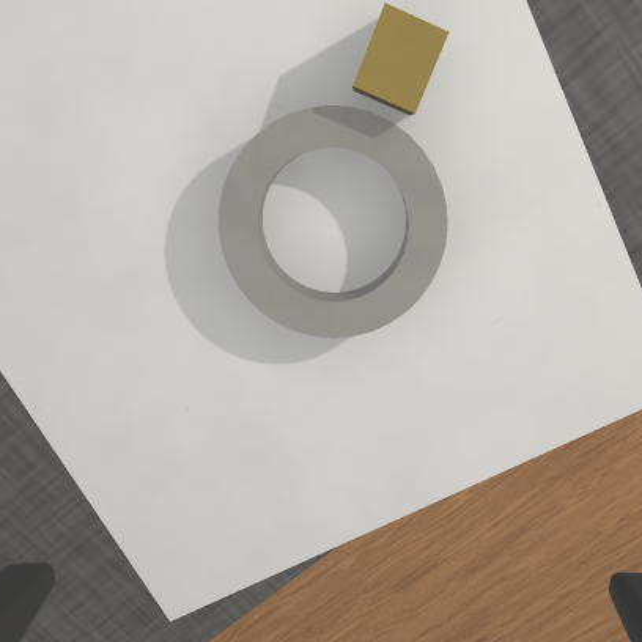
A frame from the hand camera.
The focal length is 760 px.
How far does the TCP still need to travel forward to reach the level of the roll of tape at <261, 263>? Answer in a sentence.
The forward distance from the fingertips along the gripper's axis to the roll of tape is 11.6 inches.
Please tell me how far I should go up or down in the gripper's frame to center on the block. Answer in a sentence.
Relative to where the jaws point in the wrist view, the block is 3.0 inches up.
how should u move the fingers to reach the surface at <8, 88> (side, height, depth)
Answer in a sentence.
In gripper coordinates, the offset from the fingertips to the surface at <8, 88> is 7.0 inches to the left, 2.6 inches up and 12.6 inches forward.
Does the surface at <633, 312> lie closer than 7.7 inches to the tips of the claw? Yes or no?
no
